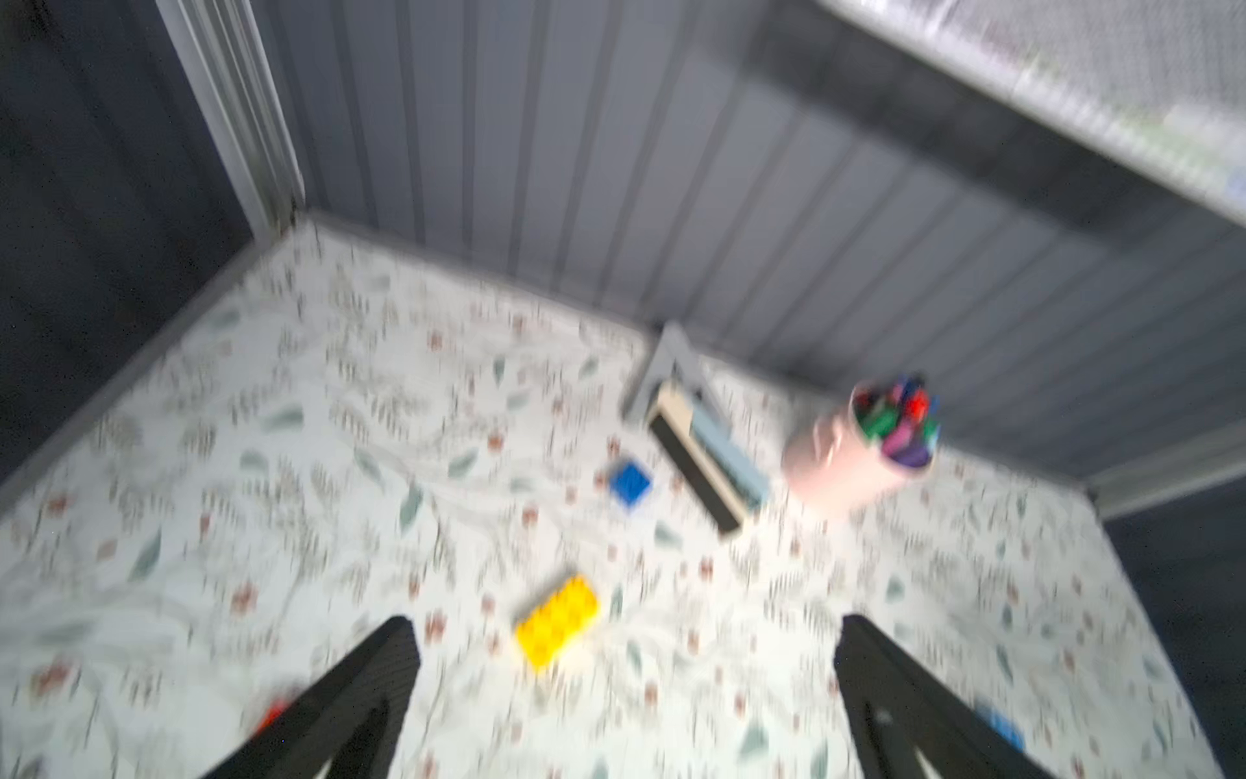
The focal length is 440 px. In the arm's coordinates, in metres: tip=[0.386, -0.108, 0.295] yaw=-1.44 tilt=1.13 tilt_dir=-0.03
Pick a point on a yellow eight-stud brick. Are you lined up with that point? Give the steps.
Yellow eight-stud brick: pixel (564, 615)
Spot straight below the gripper: (501, 704)
Offset right in the picture ≈ 0.037 m
Offset up in the picture ≈ 0.052 m
Picture right, in the arm's axes = (cos(yaw), sin(yaw)) = (cos(-1.44), sin(-1.44)) = (0.130, -0.991)
Picture up, in the arm's axes = (-sin(yaw), cos(yaw)) = (0.991, 0.130)
Move = offset right × picture right + offset up × picture up = 0.037 × (0.130, -0.991) + 0.052 × (0.991, 0.130) = (0.056, -0.030) m
Target = tip + move = (0.386, -0.108) + (0.056, -0.030) = (0.442, -0.138) m
Distance to move = √(0.056² + (-0.030)²) = 0.064 m
Lined up (within 0.02 m)? 0.064 ≥ 0.02, so no
